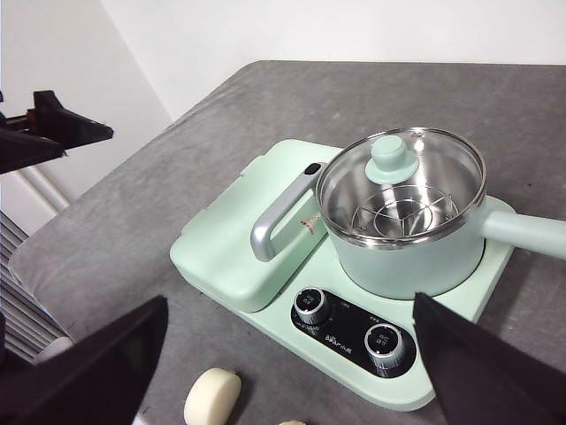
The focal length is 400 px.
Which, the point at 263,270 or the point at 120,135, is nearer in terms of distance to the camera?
the point at 263,270

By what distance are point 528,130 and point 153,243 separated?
1.971ft

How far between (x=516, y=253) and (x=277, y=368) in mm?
293

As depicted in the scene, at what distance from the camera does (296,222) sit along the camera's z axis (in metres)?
0.457

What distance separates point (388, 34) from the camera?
2.637 ft

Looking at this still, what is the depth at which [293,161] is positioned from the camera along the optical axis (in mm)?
551

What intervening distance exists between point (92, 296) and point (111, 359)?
0.610 m

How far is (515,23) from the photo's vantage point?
65.1 centimetres

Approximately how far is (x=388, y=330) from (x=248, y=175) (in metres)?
0.300

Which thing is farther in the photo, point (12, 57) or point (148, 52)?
point (148, 52)

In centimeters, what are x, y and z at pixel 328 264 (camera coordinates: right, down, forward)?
(4.3, 6.0, 44.9)

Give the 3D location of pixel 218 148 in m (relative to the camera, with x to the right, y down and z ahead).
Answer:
(-0.148, -0.131, 0.827)

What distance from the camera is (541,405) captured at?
6.8 cm

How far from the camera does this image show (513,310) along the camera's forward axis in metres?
0.401

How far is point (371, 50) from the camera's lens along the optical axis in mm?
855

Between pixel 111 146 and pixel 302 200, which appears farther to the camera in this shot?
pixel 111 146

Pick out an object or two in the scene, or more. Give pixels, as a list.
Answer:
- wire rack [402,216]

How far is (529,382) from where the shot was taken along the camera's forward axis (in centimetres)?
7.4
